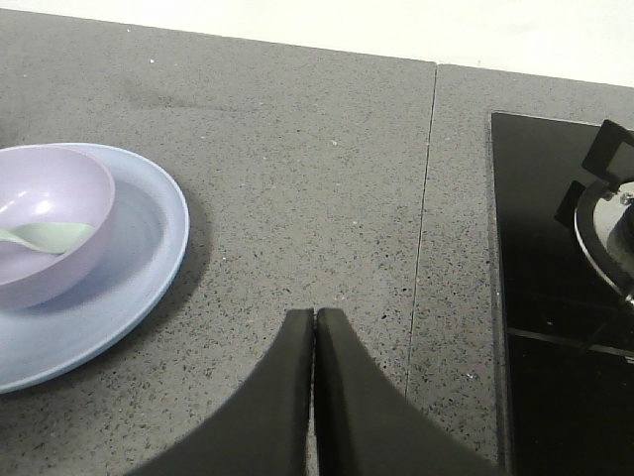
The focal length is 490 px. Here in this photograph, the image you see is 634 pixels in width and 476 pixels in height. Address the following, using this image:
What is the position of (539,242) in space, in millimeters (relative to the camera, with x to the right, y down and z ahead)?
(176, 16, 388)

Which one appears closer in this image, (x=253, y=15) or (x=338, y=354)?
(x=338, y=354)

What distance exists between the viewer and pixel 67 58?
23.87 inches

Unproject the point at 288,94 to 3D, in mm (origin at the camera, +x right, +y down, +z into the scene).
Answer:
(-32, -144, 549)

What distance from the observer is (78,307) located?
0.325m

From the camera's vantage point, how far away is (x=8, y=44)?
2.081ft

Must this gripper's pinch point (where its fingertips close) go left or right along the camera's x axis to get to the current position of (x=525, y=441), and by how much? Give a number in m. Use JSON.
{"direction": "right", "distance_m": 0.116}

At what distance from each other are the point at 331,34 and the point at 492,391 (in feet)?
1.590

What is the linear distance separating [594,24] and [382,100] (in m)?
0.260

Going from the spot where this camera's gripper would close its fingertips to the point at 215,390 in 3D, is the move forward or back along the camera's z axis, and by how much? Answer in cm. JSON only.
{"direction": "forward", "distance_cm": 17.3}

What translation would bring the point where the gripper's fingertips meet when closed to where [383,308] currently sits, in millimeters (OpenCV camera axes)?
(46, 30, 218)

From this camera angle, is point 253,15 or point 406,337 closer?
point 406,337

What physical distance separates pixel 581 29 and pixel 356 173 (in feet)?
1.120

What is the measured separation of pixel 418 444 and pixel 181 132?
0.467m

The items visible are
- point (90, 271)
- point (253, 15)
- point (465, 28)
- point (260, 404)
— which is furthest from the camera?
point (253, 15)

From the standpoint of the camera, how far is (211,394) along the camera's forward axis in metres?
0.292

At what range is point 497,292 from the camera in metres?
0.354

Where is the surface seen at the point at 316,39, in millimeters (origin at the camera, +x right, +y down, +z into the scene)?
(-1, -238, 636)

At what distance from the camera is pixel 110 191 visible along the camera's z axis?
1.118ft

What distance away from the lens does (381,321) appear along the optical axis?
33.1cm

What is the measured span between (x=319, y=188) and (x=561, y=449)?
0.852 feet

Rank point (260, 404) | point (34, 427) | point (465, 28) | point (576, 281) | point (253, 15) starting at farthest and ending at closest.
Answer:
point (253, 15) > point (465, 28) > point (576, 281) > point (34, 427) > point (260, 404)

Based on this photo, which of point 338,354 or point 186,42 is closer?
point 338,354

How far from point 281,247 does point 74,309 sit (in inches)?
5.84

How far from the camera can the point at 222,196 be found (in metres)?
0.421

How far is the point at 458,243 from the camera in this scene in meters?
0.388

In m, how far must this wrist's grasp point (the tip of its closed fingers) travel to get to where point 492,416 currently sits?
0.212
